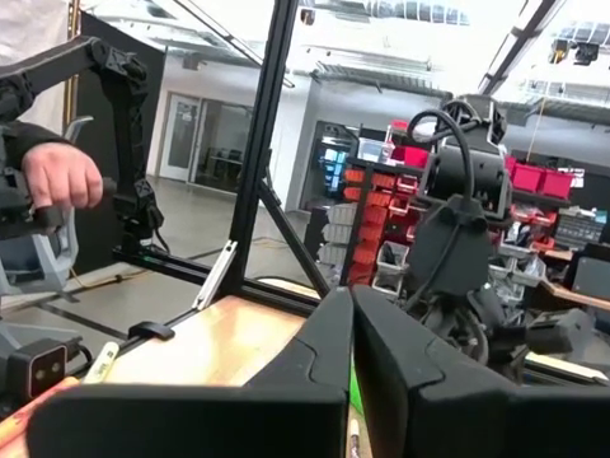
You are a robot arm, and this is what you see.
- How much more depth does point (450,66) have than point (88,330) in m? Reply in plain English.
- Roughly 1.92 m farther from the camera.
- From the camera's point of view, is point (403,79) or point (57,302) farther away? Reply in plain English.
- It would be point (403,79).
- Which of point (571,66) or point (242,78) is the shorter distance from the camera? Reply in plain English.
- That's point (571,66).
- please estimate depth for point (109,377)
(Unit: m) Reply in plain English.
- About 0.47 m.
